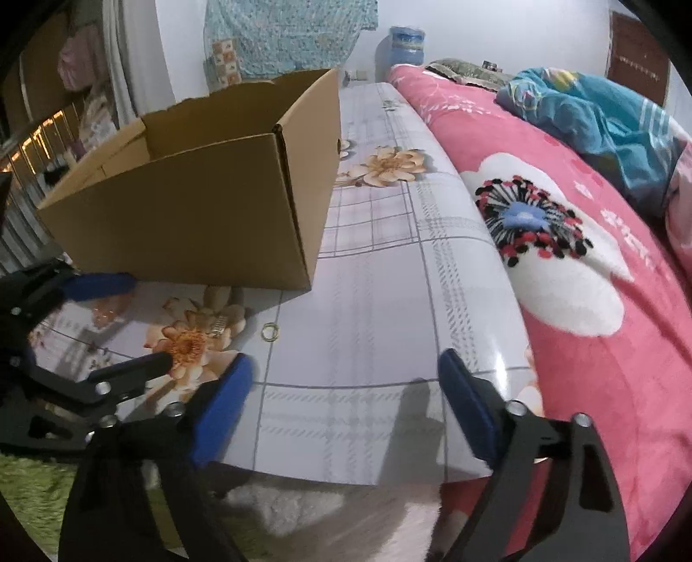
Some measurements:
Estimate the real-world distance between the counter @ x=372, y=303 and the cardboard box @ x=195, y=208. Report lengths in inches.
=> About 4.7 inches
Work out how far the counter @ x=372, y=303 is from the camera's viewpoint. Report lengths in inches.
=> About 6.5 inches
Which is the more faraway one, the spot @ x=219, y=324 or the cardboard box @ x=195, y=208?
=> The spot @ x=219, y=324
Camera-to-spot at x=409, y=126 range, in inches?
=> About 12.6 inches
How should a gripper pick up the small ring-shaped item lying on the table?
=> Close the fingertips gently around its outer edges, keeping them low to the tabletop.
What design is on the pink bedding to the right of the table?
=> It has a large white flower with a blue centre ringed by black and red dots.
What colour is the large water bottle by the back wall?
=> Blue
